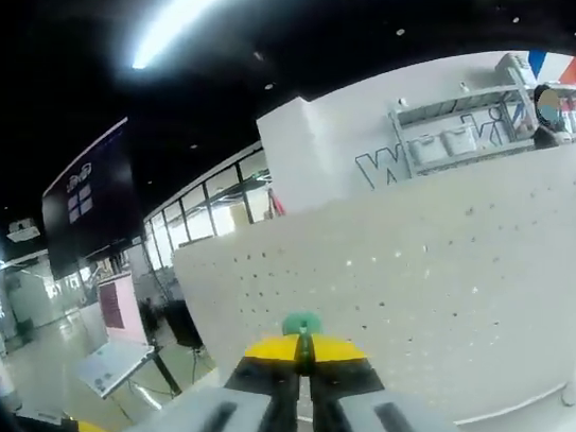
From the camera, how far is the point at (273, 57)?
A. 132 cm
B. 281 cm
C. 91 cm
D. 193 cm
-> D. 193 cm
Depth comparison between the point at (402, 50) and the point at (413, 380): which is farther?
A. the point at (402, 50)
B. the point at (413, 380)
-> A. the point at (402, 50)
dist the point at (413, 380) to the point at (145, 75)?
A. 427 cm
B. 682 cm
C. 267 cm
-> C. 267 cm
